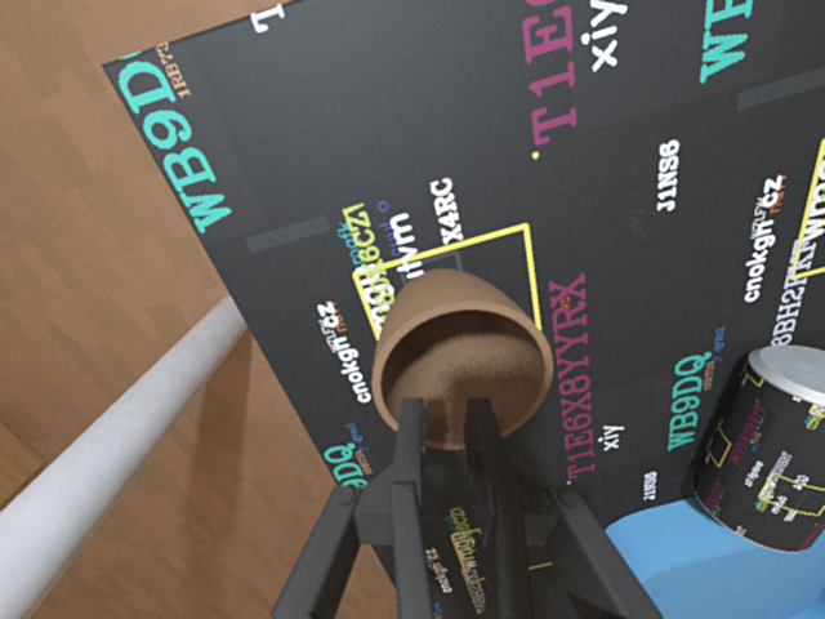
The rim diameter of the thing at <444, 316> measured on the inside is 70 mm.
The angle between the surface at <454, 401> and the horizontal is 83°.
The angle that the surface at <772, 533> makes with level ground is 32°.
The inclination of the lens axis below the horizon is 64°.
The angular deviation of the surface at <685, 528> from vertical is 0°.
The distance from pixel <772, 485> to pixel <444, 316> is 225 mm.
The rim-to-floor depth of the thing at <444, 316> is 62 mm.
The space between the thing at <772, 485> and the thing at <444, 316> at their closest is 154 mm.
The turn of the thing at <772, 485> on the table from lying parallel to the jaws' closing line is 88°.
